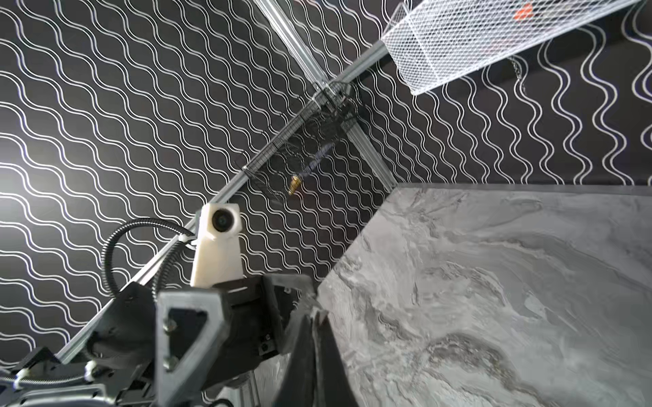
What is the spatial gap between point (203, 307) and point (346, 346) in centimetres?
46.2

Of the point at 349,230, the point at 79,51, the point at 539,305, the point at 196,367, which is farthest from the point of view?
the point at 349,230

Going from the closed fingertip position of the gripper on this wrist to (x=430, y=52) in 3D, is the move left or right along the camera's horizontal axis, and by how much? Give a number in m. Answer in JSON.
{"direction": "right", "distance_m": 0.179}

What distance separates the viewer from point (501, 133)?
47.7cm

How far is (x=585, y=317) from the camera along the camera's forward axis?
0.973ft

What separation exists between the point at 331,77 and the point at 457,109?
372 mm

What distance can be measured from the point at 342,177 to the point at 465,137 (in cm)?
37.7

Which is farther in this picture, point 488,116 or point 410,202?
point 410,202

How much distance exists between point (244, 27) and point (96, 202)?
1.864 ft

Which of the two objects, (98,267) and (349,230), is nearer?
(98,267)

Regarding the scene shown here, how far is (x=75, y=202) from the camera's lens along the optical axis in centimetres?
51.4

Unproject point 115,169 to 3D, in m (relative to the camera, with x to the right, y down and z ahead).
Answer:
(-0.471, -0.062, 0.540)

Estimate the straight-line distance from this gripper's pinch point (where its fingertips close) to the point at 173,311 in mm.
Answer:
111

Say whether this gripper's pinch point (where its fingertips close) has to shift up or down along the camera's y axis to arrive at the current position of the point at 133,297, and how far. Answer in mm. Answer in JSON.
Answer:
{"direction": "down", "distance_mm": 41}

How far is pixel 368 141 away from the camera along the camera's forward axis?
80.8 centimetres

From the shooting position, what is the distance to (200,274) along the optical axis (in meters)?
0.20

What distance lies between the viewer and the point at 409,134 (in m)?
0.66

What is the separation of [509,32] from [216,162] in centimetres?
62.6

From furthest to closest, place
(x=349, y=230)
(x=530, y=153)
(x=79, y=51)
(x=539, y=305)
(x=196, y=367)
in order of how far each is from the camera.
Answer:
(x=349, y=230) > (x=79, y=51) > (x=530, y=153) > (x=539, y=305) > (x=196, y=367)

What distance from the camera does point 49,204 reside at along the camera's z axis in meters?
0.50

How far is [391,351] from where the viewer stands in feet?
1.41

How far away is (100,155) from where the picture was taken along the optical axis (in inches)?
20.76

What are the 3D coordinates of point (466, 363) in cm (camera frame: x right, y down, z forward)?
(23.0, 23.5, 34.4)

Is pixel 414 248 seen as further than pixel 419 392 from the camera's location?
Yes

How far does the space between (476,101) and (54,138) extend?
2.960 ft

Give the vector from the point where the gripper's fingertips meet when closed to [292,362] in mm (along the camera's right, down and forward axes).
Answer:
(-6, -4, -26)

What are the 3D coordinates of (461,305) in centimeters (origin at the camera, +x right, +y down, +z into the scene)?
(26.1, 17.9, 40.3)
